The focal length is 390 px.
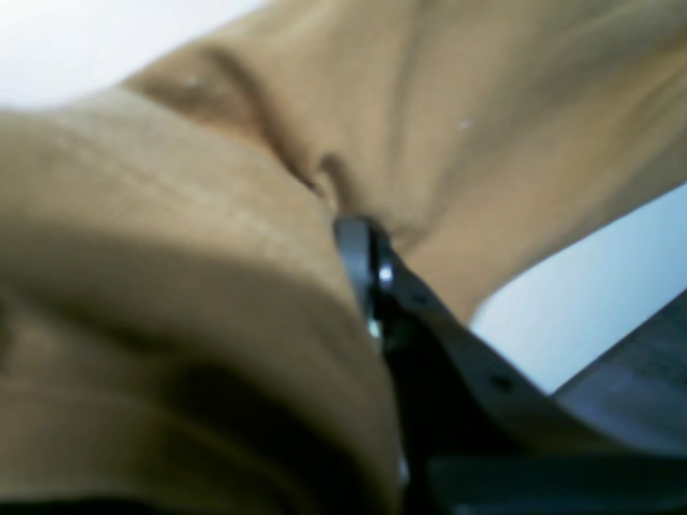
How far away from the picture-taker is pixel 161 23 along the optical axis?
0.10m

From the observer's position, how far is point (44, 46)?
0.09 m

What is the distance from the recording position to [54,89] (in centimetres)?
8.8

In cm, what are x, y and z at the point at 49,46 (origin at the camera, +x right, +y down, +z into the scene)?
(-6.8, -4.9, 8.8)

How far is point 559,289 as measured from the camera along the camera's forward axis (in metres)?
0.20

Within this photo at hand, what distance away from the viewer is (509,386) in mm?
65

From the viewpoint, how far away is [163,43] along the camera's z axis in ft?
0.31

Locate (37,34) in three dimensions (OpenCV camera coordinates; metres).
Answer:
(-0.070, -0.051, 0.087)

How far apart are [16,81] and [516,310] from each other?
7.57 inches

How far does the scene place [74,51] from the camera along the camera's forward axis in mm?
91

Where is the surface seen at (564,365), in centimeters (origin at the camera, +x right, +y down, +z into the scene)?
(12.3, 6.1, 21.8)

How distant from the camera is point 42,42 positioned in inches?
3.45

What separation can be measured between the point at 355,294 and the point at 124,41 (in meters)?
0.08

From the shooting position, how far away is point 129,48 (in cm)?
9.3
